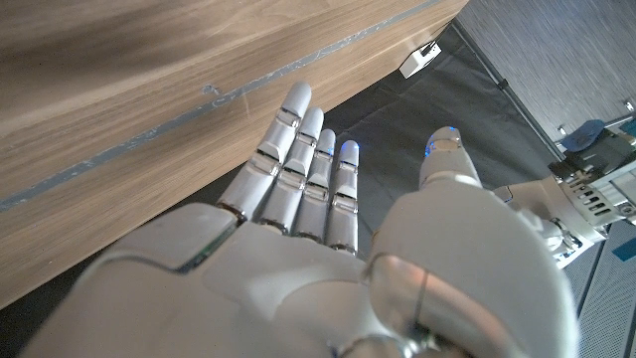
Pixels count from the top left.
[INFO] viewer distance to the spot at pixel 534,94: 165.3 cm.
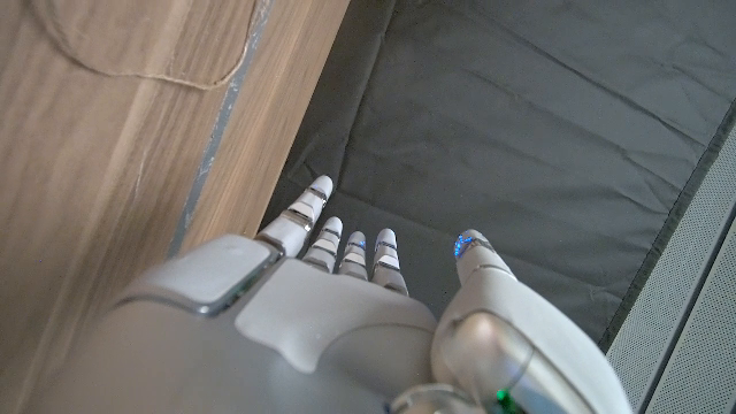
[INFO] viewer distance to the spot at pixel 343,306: 6.6 cm.
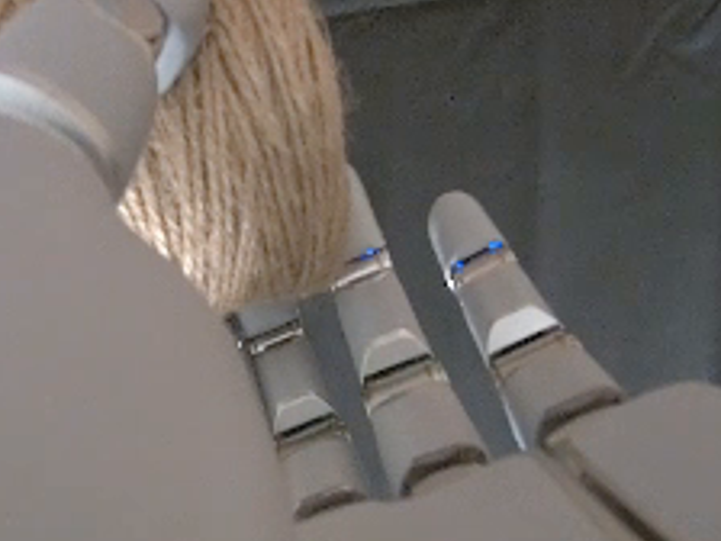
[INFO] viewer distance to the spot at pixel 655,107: 39.4 cm.
